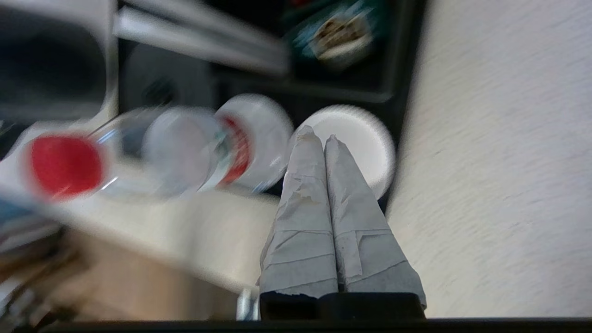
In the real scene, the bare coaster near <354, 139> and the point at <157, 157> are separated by 175 mm, point to point.
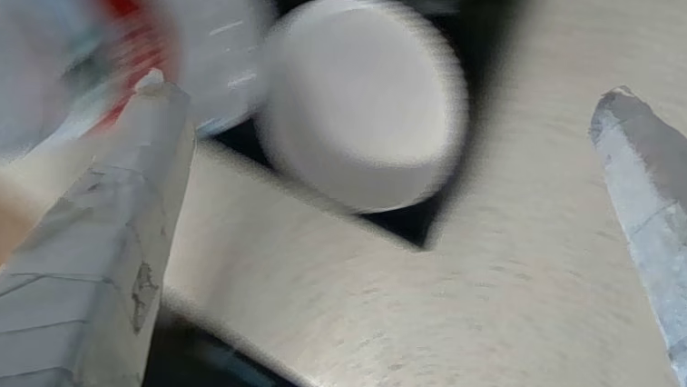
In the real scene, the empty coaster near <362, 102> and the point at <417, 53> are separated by 35 mm, point to point.
